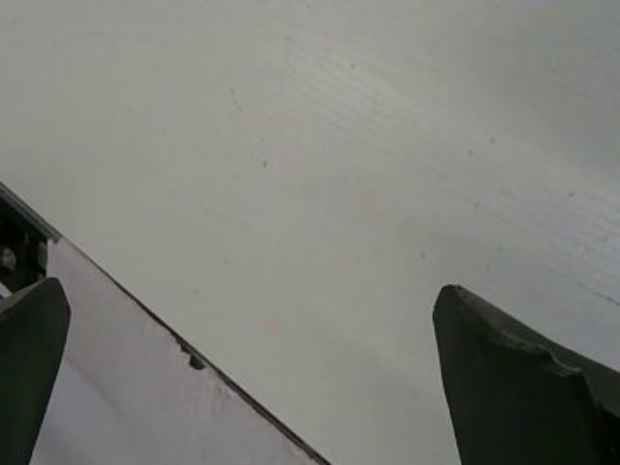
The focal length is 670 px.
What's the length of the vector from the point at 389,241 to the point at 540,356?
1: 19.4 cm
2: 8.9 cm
1: 19.4 cm
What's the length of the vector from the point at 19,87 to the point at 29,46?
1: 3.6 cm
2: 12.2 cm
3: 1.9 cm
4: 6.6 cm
1: 3.6 cm
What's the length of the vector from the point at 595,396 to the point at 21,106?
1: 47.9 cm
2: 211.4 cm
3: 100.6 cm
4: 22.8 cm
1: 47.9 cm
